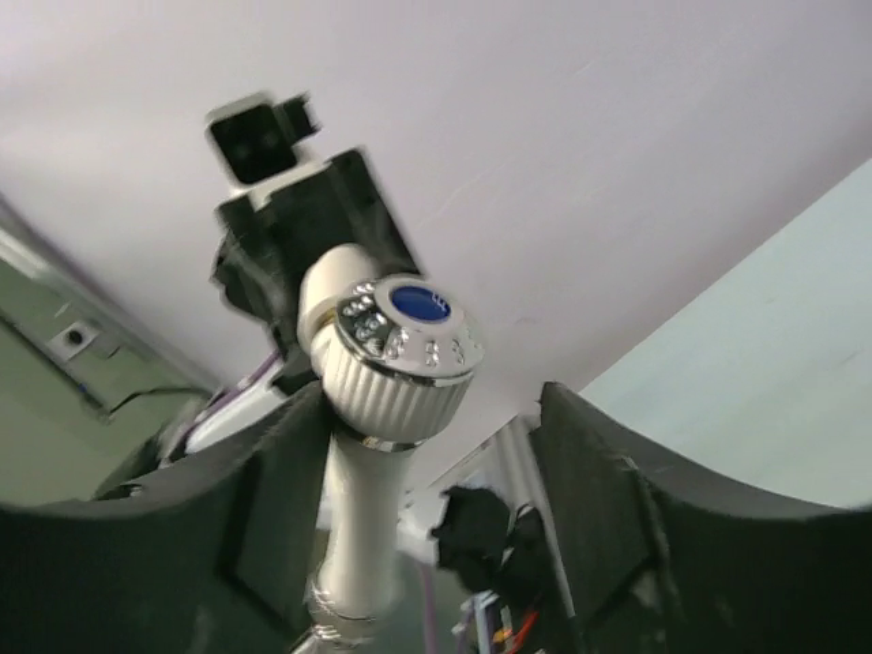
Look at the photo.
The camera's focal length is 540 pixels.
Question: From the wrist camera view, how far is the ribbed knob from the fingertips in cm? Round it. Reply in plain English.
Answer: Measured from the fingertips, the ribbed knob is 2 cm away.

